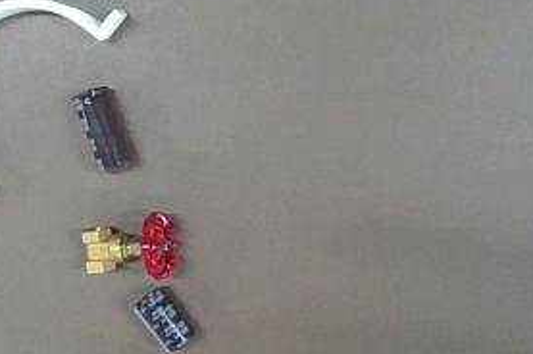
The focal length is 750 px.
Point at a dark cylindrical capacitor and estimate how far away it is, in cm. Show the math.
Pixel: (95, 108)
Opposite edges: (90, 89), (120, 168)
Size in pixels = √((120 - 90)² + (168 - 89)²) = 85 px
Physical size ≈ 6.4 cm
Distance = focal length × physical size / size in pixels = 750 × 6.4 / 85 = 56.5 cm
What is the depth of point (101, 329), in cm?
62.0
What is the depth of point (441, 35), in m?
0.575
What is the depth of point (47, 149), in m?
0.598
